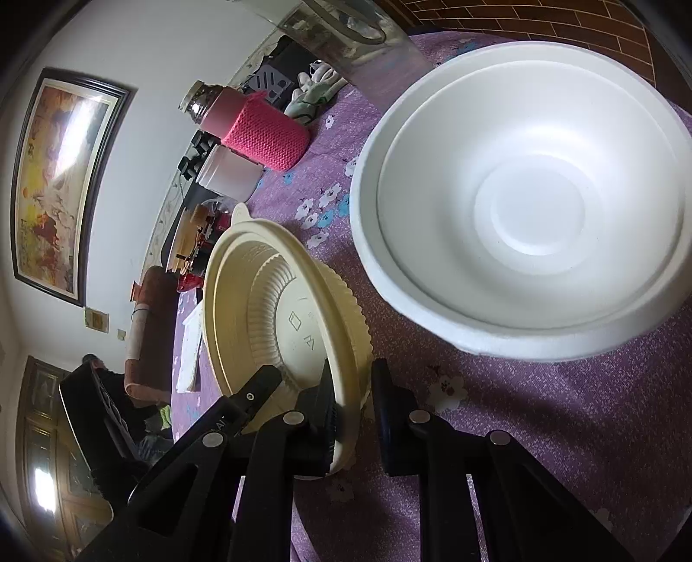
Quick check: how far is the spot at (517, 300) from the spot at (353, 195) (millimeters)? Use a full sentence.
The straight-line distance between the spot at (517, 300) and the spot at (353, 195) is 83 mm.
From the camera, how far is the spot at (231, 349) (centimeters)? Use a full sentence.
From the viewpoint of this photo, the spot at (231, 349) is 18.3 cm away.
